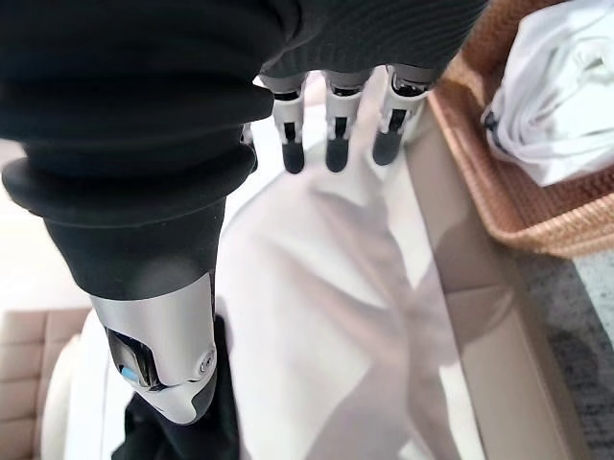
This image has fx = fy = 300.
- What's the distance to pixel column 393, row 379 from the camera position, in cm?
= 30.8
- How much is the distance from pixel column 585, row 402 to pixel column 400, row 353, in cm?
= 31.7
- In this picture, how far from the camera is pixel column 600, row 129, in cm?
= 28.9
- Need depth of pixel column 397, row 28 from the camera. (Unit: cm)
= 7.8
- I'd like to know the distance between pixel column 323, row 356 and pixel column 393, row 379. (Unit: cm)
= 7.6
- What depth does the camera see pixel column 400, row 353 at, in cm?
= 32.8
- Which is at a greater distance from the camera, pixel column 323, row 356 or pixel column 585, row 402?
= pixel column 585, row 402
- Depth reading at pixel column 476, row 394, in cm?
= 31.9
